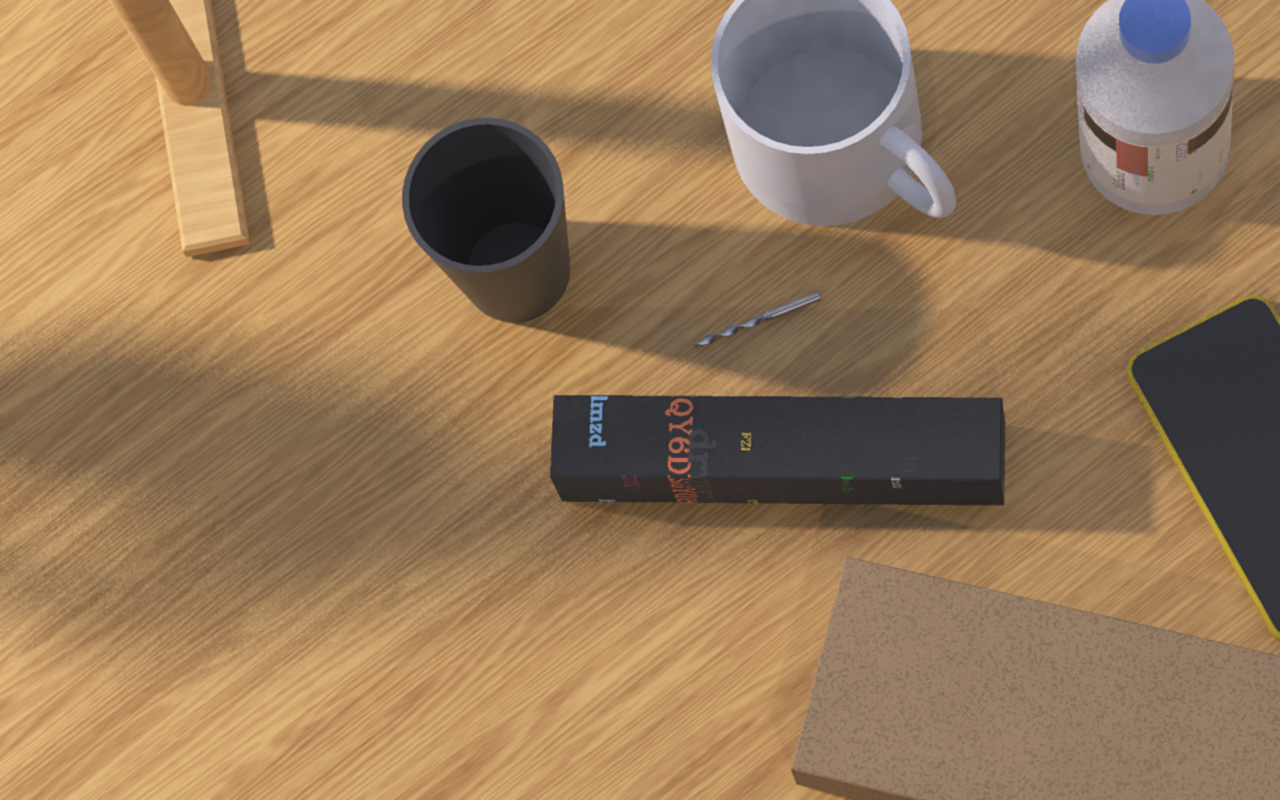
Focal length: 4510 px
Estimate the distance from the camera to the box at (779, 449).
6.5 ft
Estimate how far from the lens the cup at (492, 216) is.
6.7 ft
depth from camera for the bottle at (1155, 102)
6.3 ft
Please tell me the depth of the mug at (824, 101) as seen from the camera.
6.7 ft
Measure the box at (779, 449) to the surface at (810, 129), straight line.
0.5 ft
